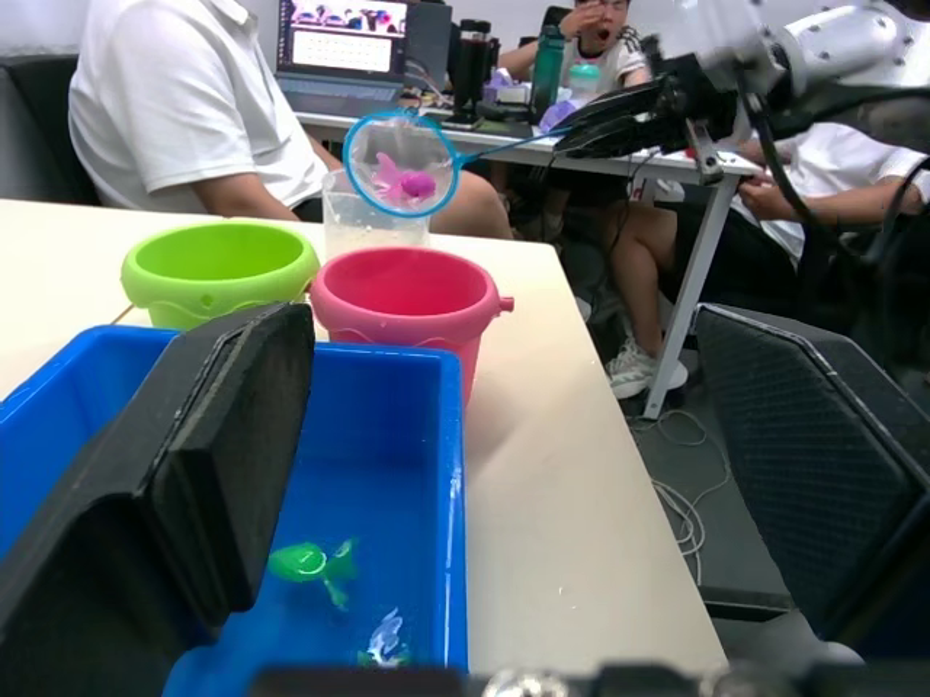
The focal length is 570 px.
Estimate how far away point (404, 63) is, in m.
1.376
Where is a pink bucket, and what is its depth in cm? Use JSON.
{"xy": [401, 296], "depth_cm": 38.3}
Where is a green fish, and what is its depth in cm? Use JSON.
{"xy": [305, 562], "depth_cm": 23.7}
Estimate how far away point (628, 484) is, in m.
0.341
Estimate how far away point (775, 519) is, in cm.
7.6
